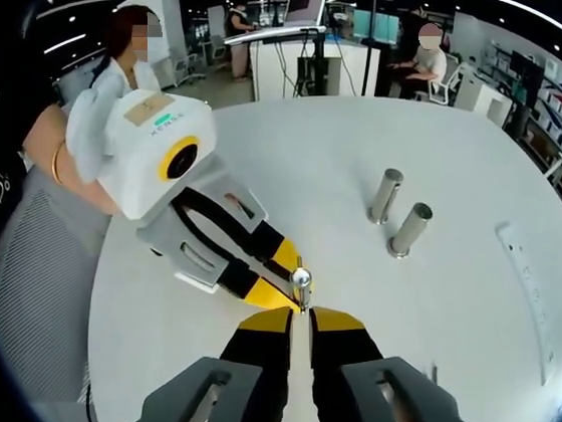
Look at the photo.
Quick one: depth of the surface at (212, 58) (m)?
3.420m
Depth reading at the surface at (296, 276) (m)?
0.127m
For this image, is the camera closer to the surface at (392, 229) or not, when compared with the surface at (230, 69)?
Yep
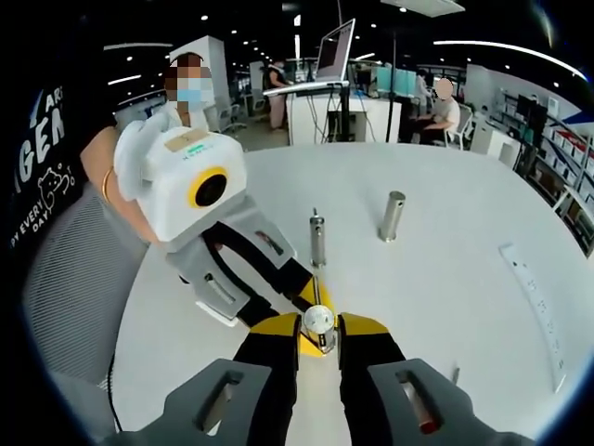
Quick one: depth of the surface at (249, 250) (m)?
0.144m
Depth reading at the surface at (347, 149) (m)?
0.484m
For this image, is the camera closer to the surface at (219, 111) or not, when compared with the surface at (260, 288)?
Nope
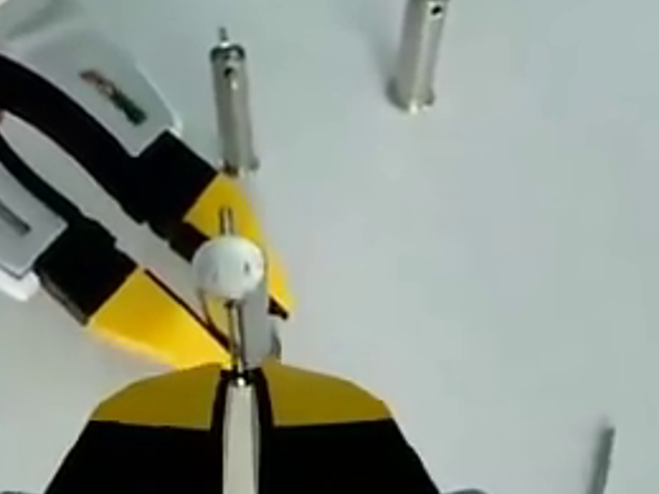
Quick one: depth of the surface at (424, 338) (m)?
0.201m
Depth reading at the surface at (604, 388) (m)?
0.191m
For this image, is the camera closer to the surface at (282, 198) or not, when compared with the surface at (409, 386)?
Nope
